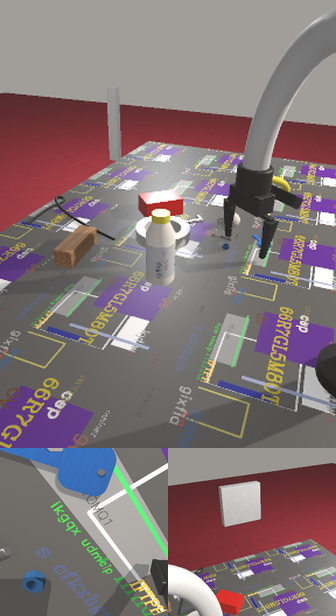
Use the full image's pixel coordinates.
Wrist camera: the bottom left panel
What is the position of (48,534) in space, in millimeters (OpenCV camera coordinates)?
(-20, 1, 110)

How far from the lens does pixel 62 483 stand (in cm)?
9.0

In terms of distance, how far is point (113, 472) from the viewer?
0.290ft

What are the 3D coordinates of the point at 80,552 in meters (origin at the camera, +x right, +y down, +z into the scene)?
(-0.002, 0.012, 0.116)

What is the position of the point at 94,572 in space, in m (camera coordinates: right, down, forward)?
(0.007, 0.026, 0.123)

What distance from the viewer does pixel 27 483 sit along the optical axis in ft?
0.31

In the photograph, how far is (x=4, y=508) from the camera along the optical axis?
10.3 centimetres

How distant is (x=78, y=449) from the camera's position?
8.1 centimetres

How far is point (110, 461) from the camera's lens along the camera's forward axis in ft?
0.27

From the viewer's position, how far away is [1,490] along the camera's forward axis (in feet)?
0.32

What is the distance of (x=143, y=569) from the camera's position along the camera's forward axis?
12.0cm

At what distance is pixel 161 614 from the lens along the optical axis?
141 mm
